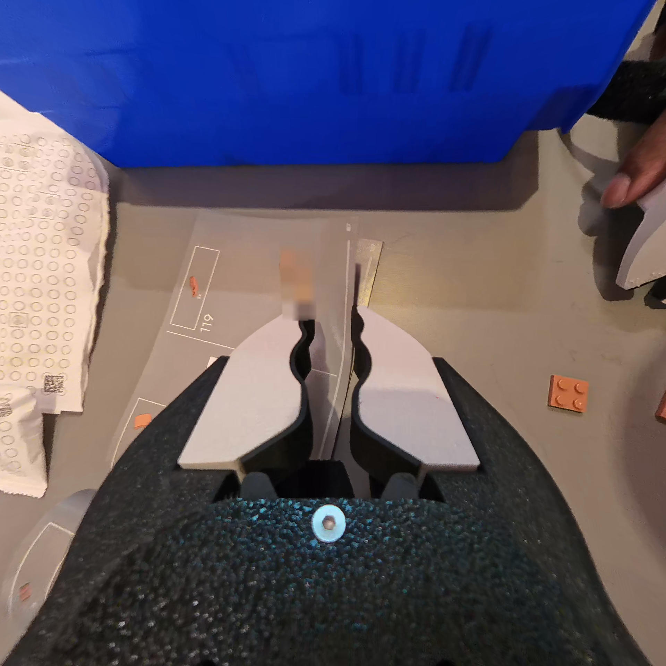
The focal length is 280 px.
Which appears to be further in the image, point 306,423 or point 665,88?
point 665,88

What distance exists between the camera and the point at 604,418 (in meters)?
0.142

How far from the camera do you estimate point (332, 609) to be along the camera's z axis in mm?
40

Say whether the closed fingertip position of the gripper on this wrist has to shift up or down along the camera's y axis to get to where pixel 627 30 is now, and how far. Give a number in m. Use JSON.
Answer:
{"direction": "up", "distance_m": 0.092}

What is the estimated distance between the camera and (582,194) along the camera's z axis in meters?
0.161

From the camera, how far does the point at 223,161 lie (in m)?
0.188

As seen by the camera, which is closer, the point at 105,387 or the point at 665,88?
the point at 665,88

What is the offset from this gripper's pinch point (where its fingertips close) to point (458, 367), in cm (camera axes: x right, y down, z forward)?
(7.1, 3.1, 1.3)

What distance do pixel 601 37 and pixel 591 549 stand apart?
0.213m

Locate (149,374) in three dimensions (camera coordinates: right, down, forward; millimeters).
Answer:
(-117, 26, 179)

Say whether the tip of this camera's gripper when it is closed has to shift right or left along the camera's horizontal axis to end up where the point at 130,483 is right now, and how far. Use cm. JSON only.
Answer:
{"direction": "left", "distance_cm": 4.1}

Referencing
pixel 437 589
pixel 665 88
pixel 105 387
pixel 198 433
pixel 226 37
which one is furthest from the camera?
pixel 105 387

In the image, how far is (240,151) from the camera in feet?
0.582

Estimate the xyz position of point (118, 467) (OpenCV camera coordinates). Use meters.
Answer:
(-0.047, 0.029, 0.061)

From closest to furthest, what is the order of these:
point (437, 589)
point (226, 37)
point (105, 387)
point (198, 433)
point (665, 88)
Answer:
point (437, 589) → point (198, 433) → point (226, 37) → point (665, 88) → point (105, 387)

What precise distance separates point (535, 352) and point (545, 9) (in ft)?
0.451

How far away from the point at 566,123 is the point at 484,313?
9.8 cm

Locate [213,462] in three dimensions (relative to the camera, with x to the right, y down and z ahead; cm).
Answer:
(-2.7, 2.9, 6.2)

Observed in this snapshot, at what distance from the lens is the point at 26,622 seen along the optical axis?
130mm

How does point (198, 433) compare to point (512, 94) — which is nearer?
point (198, 433)

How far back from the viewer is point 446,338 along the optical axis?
0.159 metres

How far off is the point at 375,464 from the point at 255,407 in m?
0.034

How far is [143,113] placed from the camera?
5.96 inches

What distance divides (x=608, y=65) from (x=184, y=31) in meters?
0.164

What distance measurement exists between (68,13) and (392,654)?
0.672 feet

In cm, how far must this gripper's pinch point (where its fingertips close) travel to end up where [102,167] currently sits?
19.7

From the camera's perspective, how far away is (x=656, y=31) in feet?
0.537
